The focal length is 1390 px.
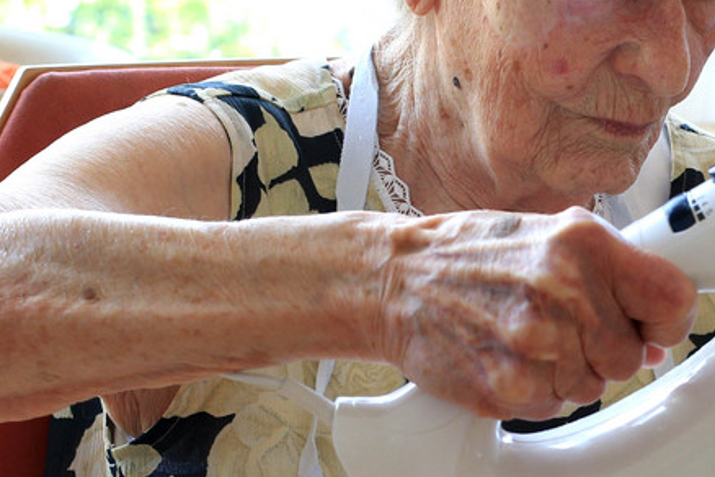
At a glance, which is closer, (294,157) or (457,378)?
(457,378)

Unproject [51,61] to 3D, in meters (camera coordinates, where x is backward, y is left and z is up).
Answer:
(-1.74, 0.38, 0.22)

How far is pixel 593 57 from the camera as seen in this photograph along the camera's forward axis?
3.15 feet

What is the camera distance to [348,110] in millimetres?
1112

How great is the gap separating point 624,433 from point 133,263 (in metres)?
0.28

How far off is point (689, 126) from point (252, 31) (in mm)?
985

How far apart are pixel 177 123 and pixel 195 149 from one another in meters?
0.02

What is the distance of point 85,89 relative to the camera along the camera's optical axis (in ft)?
3.70

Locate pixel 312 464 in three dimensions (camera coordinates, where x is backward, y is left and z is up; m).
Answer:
(-0.98, 0.03, -0.16)

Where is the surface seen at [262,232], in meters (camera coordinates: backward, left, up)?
(-0.75, 0.05, 0.00)

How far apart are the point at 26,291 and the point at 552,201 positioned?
1.56 ft

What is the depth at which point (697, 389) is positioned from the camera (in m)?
0.71

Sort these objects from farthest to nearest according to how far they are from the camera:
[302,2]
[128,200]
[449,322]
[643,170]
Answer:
[302,2] → [643,170] → [128,200] → [449,322]

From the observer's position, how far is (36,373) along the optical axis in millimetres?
764

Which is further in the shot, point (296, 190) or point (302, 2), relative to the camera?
point (302, 2)

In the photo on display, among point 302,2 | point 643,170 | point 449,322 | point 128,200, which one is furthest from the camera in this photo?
point 302,2

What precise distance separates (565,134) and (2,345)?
0.44 meters

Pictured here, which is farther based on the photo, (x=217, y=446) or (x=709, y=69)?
(x=709, y=69)

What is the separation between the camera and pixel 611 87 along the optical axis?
0.98 metres

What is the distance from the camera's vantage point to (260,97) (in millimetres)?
1075

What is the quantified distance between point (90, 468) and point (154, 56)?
105cm

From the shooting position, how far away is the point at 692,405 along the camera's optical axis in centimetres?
71

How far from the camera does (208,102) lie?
3.40 feet
